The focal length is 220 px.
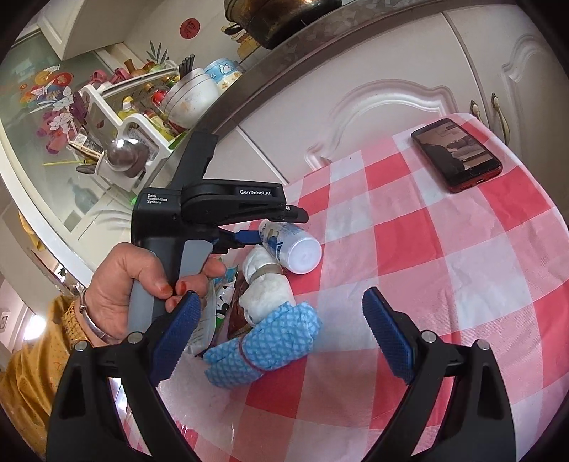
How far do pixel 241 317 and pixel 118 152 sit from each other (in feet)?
1.53

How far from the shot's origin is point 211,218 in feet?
0.58

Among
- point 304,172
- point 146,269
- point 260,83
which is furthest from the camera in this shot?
point 304,172

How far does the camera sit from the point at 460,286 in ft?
0.34

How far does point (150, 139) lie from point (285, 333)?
1.682ft

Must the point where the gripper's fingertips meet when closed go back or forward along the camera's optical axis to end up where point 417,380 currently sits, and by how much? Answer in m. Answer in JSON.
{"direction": "back", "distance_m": 0.083}

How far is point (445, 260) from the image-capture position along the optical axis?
0.12 metres

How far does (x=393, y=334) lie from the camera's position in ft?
0.24

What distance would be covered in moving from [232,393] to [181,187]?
0.638ft

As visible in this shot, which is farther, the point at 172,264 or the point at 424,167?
the point at 424,167

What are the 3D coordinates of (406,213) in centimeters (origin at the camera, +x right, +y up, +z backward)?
(11.5, 1.7, -17.6)

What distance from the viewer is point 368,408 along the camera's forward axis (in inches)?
3.62

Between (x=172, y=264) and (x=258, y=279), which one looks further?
(x=258, y=279)

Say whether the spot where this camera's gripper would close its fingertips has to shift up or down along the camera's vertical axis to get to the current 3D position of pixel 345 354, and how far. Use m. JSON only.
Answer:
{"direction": "down", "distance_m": 0.050}

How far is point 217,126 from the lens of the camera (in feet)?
1.11

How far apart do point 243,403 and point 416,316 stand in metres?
0.16

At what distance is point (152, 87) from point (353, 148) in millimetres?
616

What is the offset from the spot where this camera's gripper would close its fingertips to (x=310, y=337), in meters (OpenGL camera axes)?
(0.021, -0.041, -0.016)

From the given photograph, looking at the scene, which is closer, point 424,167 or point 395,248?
point 395,248

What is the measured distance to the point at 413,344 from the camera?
0.209ft

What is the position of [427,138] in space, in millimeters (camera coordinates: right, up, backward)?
(180, 114, -205)

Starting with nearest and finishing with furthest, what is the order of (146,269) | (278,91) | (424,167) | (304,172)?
(146,269) → (424,167) → (278,91) → (304,172)

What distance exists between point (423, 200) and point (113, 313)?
285 millimetres

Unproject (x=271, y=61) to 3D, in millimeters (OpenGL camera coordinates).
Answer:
(-14, 240, -239)

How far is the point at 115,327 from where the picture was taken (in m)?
0.12

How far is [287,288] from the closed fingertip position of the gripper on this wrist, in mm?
57

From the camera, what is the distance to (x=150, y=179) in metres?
0.49
